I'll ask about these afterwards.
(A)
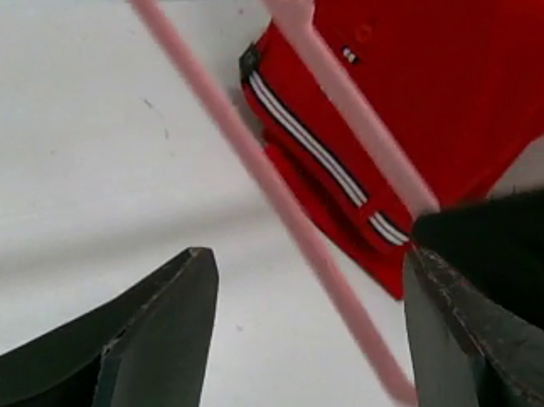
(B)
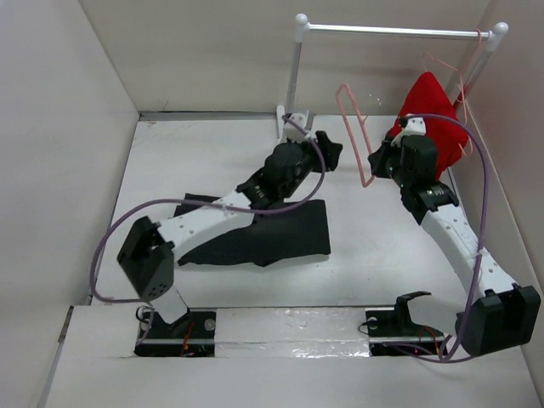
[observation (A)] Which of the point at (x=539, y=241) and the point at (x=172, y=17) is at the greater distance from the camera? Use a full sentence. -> Of the point at (x=539, y=241) and the point at (x=172, y=17), the camera is farther from the point at (x=172, y=17).
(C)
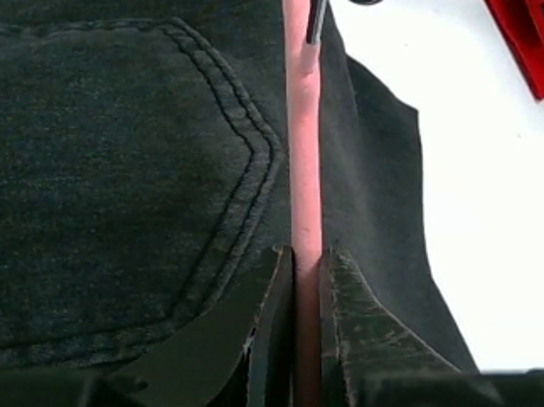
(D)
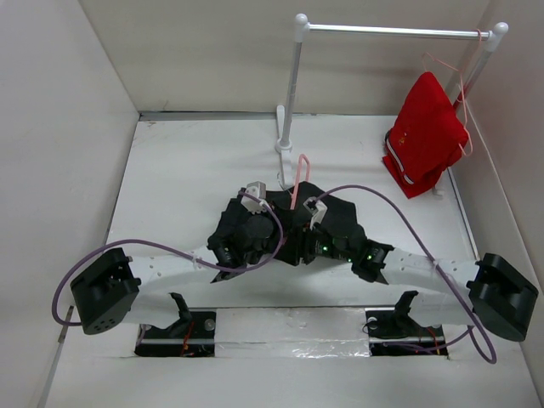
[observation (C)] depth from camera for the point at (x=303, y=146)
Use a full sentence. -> The point at (x=303, y=146) appears at a camera distance of 138 mm.
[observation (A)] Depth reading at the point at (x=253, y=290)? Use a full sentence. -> From the lens, the point at (x=253, y=290) is about 506 mm away.
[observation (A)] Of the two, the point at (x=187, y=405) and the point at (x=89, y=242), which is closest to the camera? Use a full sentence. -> Of the point at (x=187, y=405) and the point at (x=89, y=242), the lower depth value goes to the point at (x=187, y=405).
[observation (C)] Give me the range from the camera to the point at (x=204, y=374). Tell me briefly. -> The scene depth at the point at (x=204, y=374) is 79 mm.
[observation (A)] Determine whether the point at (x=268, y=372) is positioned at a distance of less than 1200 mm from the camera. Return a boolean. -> true
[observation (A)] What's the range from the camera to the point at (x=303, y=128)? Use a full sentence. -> The point at (x=303, y=128) appears at a camera distance of 552 mm.
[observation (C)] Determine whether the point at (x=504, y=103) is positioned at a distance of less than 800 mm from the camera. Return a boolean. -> true
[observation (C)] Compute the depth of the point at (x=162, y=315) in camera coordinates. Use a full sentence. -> From where the picture was taken, the point at (x=162, y=315) is about 175 mm away.
